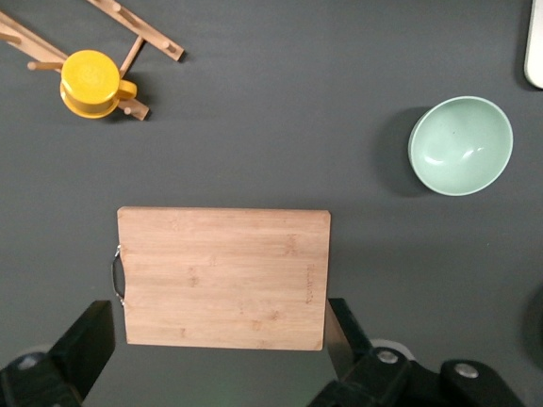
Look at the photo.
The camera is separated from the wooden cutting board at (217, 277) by 59 centimetres.
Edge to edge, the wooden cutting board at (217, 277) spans 32 centimetres.
